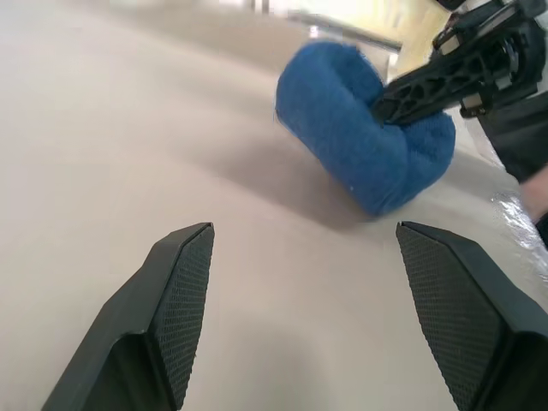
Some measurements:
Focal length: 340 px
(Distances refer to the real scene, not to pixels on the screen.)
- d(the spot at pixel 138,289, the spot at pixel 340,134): 141 mm
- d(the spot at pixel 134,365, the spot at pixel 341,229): 146 mm
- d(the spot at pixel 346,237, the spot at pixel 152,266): 132 mm
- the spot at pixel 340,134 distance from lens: 181 mm
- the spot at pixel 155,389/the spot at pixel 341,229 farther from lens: the spot at pixel 341,229
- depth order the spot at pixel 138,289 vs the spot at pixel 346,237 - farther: the spot at pixel 346,237
